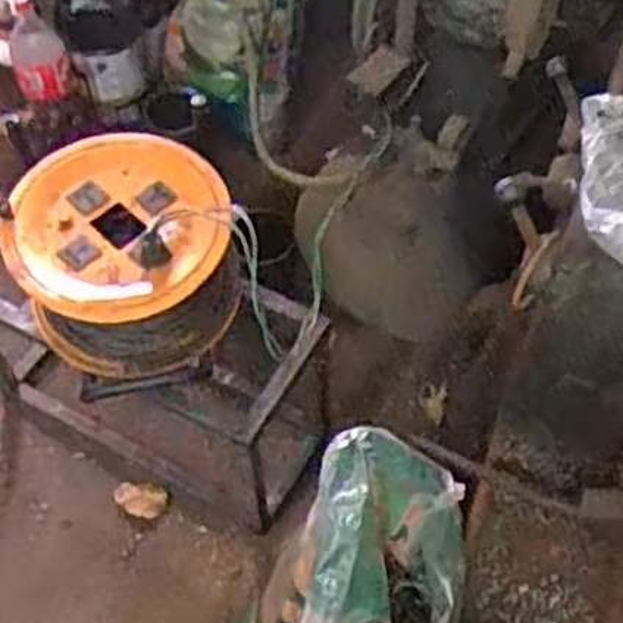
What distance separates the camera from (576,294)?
93.3cm

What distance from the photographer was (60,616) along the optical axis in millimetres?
1412

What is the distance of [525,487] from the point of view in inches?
41.43

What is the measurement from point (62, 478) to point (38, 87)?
0.72 m

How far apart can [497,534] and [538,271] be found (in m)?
0.33

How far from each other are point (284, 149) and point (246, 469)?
22.63 inches

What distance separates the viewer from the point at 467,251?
1.43 meters

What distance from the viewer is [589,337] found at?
94.8 cm

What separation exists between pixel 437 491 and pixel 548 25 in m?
0.60

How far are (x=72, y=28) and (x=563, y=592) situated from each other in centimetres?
149.6

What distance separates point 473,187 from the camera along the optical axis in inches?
53.21

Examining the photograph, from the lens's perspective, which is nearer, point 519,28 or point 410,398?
point 519,28

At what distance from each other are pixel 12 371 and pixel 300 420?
0.49 meters

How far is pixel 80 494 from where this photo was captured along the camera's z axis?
4.880ft

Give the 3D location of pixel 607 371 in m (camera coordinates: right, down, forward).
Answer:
(0.309, 0.062, 0.951)

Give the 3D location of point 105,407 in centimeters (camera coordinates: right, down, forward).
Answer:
(-34.5, 16.2, 157.9)

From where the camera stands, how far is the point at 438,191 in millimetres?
1353

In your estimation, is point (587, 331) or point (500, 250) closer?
point (587, 331)

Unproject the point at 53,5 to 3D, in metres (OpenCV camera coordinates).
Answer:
(-0.506, -0.604, 1.885)

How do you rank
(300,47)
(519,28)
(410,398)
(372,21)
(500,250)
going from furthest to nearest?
(300,47) → (410,398) → (500,250) → (372,21) → (519,28)

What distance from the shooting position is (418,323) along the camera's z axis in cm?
152.6

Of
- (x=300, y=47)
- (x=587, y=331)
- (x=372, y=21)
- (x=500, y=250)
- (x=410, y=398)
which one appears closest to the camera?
(x=587, y=331)
